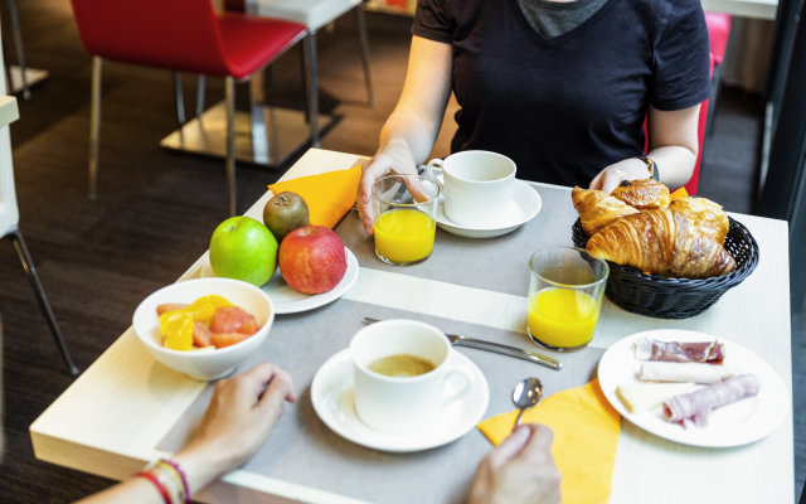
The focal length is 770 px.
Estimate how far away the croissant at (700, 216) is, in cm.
106.5
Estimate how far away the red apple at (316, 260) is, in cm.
108.6
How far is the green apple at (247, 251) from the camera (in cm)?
107.9
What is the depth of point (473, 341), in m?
1.014
